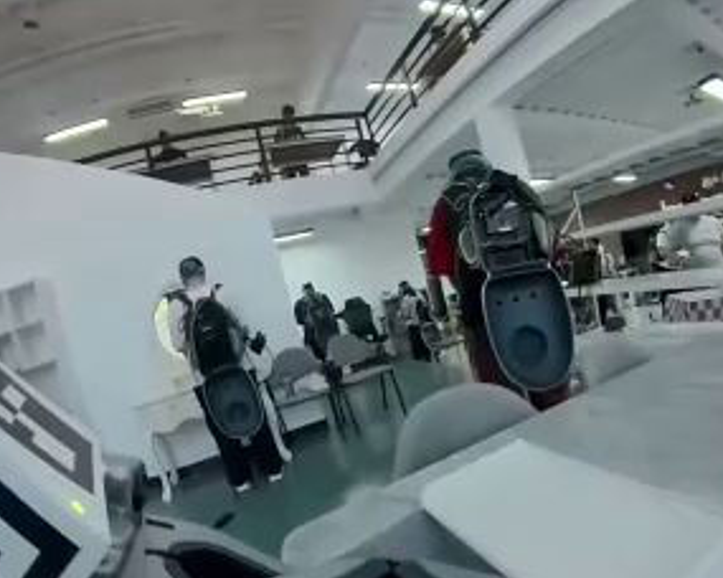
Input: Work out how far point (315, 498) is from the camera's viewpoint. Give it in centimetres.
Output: 204.7 centimetres.
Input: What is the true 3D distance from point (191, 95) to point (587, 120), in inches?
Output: 220.5 inches.
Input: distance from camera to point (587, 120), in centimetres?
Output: 387.8 centimetres.
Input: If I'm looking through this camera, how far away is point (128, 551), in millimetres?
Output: 121 millimetres.
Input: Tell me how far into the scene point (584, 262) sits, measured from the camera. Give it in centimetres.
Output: 283.2 centimetres.
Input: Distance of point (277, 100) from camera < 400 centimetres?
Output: No.
